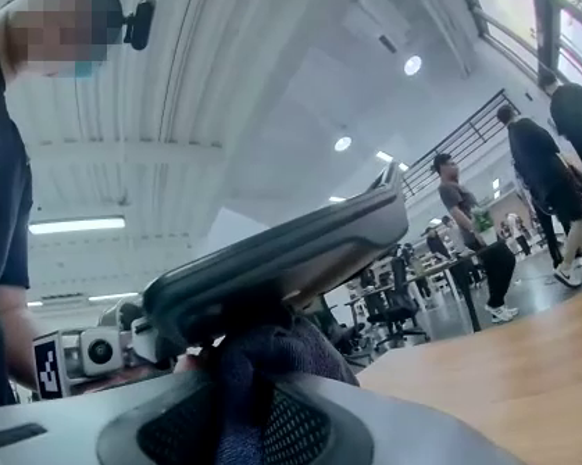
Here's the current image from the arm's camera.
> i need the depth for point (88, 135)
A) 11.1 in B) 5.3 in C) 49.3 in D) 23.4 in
C)
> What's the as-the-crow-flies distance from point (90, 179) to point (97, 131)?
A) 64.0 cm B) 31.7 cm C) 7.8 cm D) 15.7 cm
A)
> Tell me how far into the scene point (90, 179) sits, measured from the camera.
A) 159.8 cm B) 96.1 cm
A)
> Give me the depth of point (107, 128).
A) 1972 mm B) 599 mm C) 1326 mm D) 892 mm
C)
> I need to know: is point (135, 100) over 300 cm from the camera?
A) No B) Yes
A)
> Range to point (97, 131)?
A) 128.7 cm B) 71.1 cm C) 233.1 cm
A)
